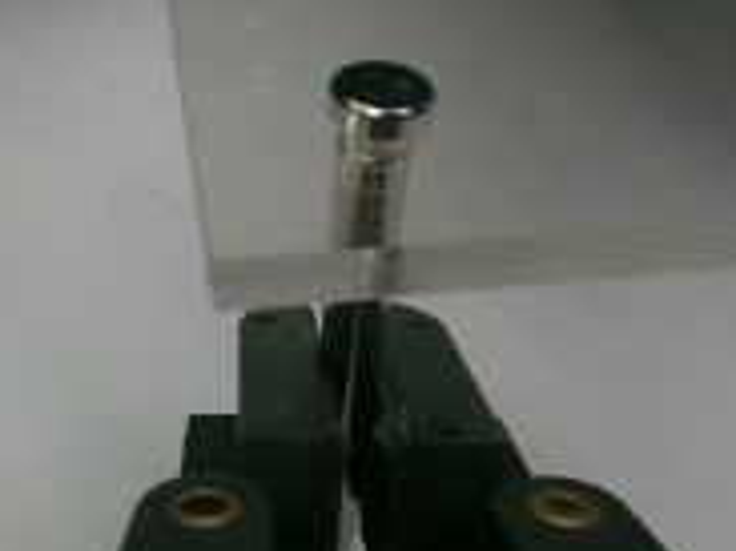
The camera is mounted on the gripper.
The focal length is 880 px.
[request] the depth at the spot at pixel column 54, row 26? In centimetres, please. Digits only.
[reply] 18.7
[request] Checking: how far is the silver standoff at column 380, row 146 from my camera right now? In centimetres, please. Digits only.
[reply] 7.2
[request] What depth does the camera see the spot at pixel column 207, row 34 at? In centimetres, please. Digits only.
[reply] 18.6
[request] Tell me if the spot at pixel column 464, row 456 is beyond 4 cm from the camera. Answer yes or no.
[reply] yes
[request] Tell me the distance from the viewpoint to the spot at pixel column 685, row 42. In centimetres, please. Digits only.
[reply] 20.6
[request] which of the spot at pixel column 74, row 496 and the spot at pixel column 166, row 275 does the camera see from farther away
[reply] spot at pixel column 166, row 275
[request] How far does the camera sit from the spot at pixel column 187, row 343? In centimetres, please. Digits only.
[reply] 14.2
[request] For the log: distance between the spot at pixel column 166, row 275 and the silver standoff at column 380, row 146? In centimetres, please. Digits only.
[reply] 8.6
